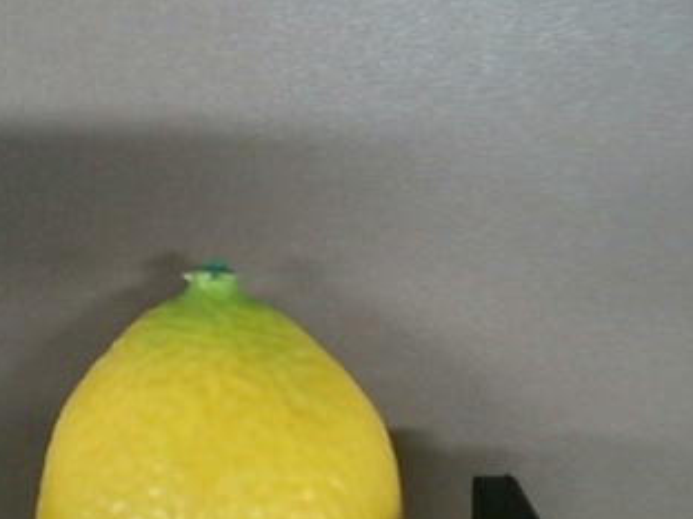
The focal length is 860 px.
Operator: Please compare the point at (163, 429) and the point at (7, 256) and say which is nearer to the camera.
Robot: The point at (163, 429)
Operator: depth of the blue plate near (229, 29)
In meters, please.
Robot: Not in frame
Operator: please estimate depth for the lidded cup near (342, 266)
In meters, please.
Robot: No lidded cup visible
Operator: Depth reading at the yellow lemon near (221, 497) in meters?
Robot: 0.119 meters
